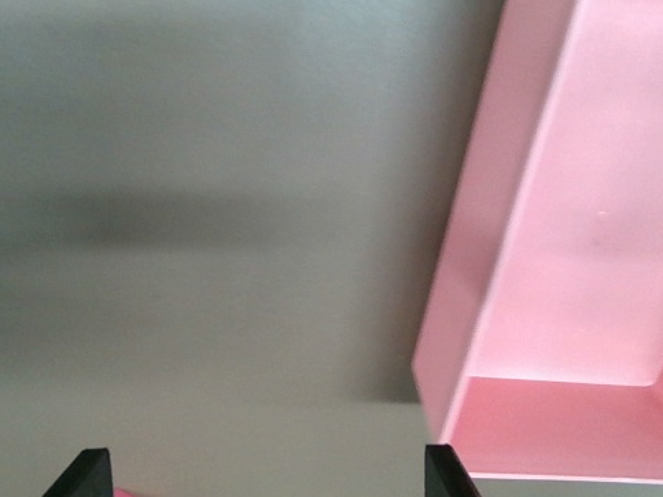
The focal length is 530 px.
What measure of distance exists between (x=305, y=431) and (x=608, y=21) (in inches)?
14.73

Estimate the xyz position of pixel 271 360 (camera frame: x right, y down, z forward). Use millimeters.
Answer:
(-48, 89, 419)

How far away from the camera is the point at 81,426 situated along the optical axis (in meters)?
0.424

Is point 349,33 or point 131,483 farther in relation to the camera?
point 131,483

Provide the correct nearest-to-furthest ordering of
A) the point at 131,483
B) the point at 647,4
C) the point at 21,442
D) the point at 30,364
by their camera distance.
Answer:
1. the point at 647,4
2. the point at 30,364
3. the point at 21,442
4. the point at 131,483

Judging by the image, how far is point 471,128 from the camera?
36.1 cm

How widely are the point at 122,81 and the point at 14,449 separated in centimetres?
32.2

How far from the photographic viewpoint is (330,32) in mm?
325

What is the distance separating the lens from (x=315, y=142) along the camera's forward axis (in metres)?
0.352

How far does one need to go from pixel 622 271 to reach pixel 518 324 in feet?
0.288

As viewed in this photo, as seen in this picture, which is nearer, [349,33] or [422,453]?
[349,33]

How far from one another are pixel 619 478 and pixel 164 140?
0.385m

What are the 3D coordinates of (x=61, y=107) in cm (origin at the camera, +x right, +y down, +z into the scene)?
(-16.9, -8.8, 32.3)

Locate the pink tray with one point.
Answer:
[479,339]

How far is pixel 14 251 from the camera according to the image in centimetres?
35.7

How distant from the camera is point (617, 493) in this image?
0.532 m

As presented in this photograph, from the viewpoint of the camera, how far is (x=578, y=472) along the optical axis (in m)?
0.370

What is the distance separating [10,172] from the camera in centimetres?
33.5
